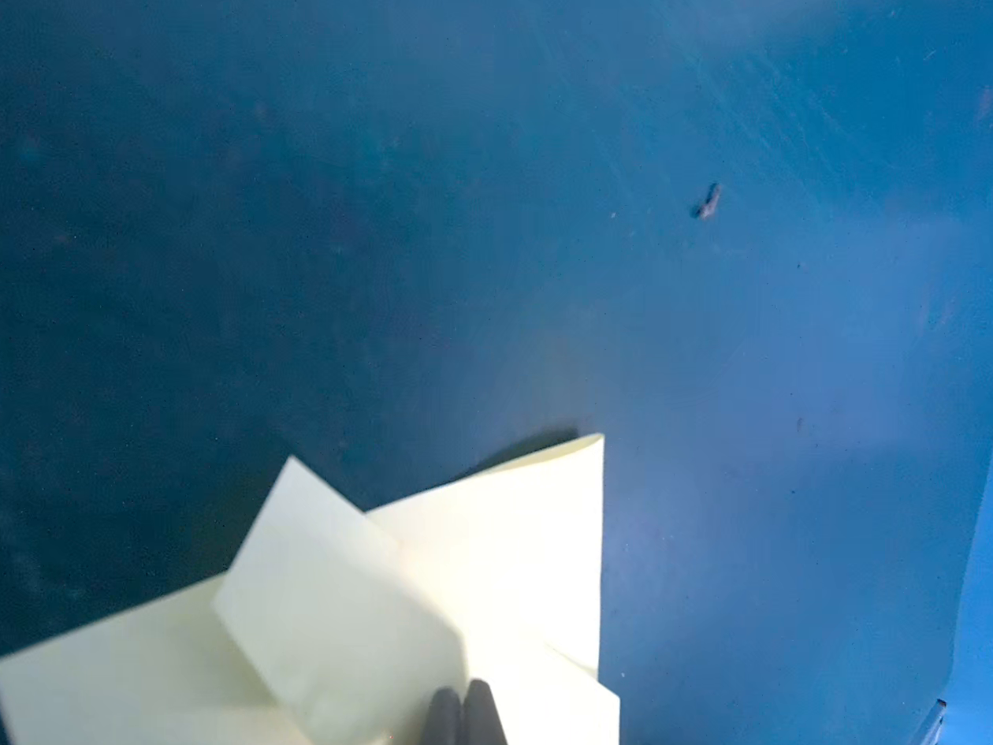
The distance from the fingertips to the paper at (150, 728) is 4.8 cm.
